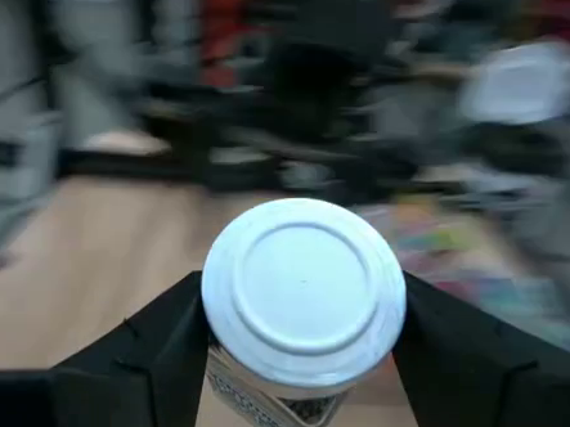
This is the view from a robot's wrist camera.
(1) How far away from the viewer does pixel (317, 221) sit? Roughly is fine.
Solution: Around 10 centimeters.
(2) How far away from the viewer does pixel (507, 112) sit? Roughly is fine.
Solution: Around 211 centimeters.
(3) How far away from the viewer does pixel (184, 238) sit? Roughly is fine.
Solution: Around 57 centimeters.
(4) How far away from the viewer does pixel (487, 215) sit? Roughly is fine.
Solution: Around 73 centimeters.
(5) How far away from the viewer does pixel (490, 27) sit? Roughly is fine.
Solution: Around 209 centimeters.
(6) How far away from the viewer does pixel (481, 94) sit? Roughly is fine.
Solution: Around 208 centimeters.
